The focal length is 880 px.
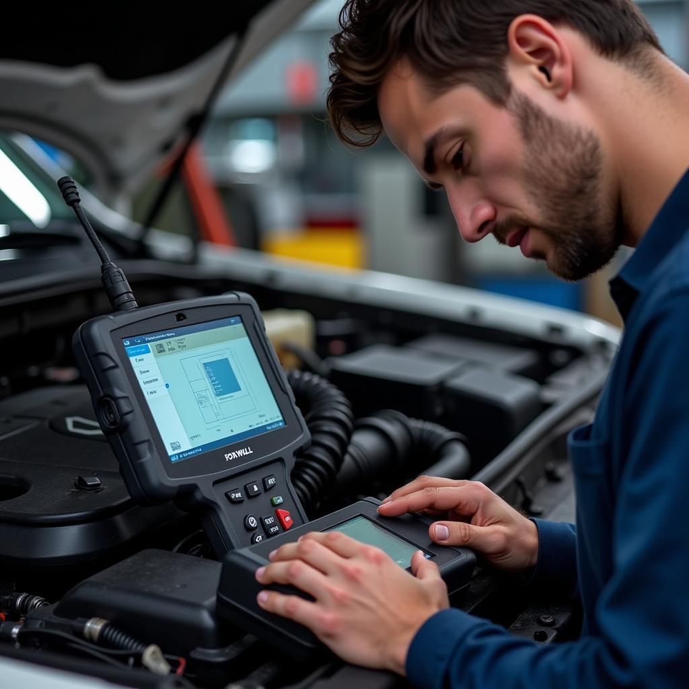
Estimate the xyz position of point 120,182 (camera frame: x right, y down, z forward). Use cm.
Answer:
(-70, -51, 274)

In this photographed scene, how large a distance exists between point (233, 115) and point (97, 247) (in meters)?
12.6

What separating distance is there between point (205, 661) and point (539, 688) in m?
0.36

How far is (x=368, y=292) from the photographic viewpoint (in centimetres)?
265

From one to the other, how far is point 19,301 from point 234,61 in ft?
3.08

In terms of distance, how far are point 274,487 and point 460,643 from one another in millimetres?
390

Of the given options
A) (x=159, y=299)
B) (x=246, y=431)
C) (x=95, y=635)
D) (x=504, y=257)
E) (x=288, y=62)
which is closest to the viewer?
(x=95, y=635)

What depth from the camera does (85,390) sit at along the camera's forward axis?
1638 millimetres

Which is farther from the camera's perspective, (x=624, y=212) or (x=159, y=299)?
(x=159, y=299)

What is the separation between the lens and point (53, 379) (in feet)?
6.52

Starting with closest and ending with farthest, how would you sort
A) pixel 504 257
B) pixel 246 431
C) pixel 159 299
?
pixel 246 431
pixel 159 299
pixel 504 257

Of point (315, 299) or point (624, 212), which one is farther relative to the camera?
point (315, 299)

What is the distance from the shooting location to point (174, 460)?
43.3 inches

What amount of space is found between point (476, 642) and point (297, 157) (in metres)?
13.7

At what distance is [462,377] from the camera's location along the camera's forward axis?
1944 mm

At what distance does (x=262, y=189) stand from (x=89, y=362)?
9.24 m

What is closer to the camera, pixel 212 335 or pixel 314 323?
pixel 212 335

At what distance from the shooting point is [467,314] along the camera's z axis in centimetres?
257

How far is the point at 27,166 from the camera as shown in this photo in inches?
101

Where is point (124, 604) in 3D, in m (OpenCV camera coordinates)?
(-0.25, 0.30, 1.00)

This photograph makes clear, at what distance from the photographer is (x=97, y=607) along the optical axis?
1017mm

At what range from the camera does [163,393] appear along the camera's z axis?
3.75ft

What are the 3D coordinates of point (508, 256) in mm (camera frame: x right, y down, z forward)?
(1222, -655, 6543)
